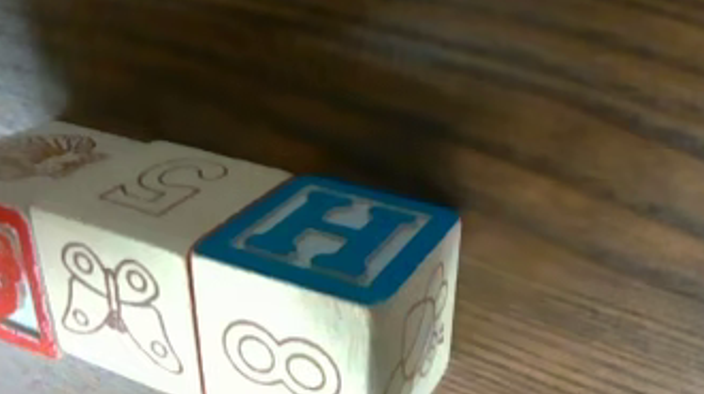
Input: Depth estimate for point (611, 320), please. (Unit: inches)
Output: 4.1
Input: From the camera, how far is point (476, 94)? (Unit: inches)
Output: 4.0
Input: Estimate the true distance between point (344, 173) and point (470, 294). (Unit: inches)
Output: 1.2
